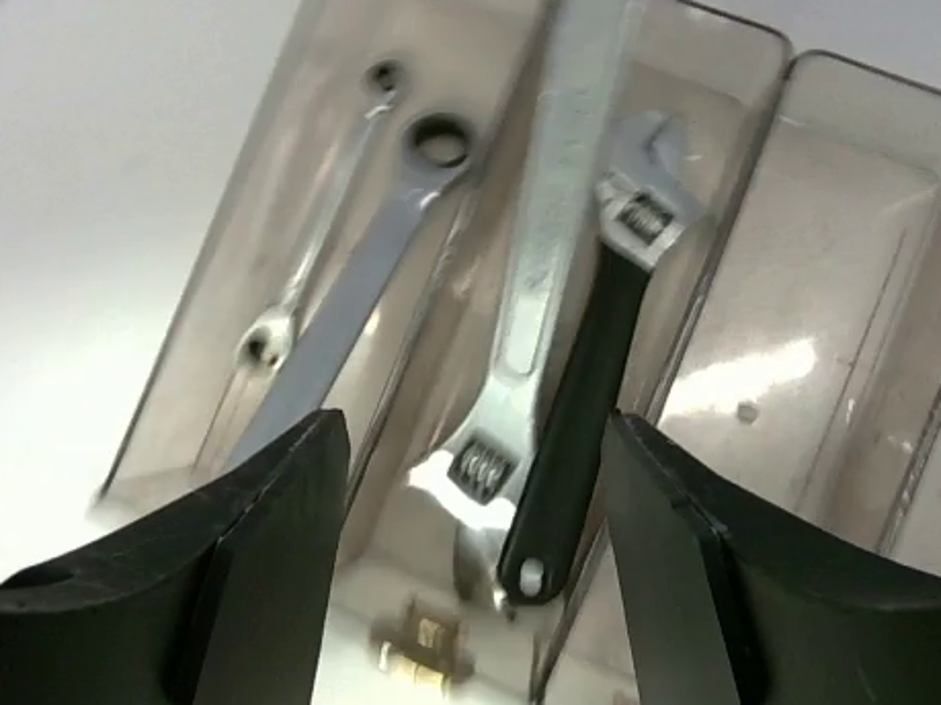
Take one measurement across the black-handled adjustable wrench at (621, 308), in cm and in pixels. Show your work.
True size ≈ 18.7 cm
Edge pixels: (545, 601), (672, 116)
Size in the image = sqrt((672 - 545)^2 + (601 - 116)^2) = 501 px
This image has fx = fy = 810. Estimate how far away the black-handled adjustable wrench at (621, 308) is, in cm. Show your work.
Depth = focal length * true size / size in the image = 810 * 18.7 / 501 = 30.2 cm
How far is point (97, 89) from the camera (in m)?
0.350
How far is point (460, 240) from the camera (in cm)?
32.1
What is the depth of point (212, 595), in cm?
7.8
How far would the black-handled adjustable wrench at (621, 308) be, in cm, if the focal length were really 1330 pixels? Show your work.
Depth = focal length * true size / size in the image = 1330 * 18.7 / 501 = 49.6 cm
